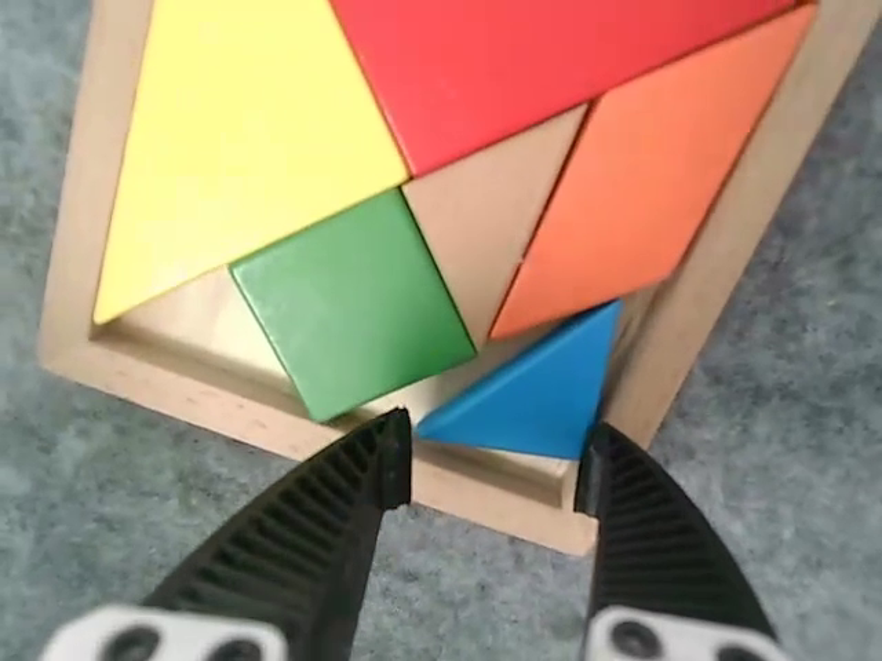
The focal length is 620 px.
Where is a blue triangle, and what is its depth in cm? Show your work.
Position in the image: (534, 406)
Edge pixels: (512, 359), (577, 457)
Size in the image = √((577 − 512)² + (457 − 359)²) = 118 px
True size ≈ 2.4 cm
Depth = focal length × true size / size in the image = 620 × 2.4 / 118 = 12.6 cm
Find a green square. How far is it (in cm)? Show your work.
Position in the image: (347, 296)
Edge pixels: (313, 226), (390, 390)
Size in the image = √((390 − 313)² + (390 − 226)²) = 181 px
True size ≈ 3.5 cm
Depth = focal length × true size / size in the image = 620 × 3.5 / 181 = 12.0 cm
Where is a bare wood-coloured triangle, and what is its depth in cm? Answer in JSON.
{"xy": [476, 207], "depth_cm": 11.4}
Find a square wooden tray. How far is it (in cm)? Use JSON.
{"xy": [182, 357], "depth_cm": 13.4}
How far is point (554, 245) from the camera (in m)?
0.112
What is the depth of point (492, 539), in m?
0.141
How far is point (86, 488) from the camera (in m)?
0.147
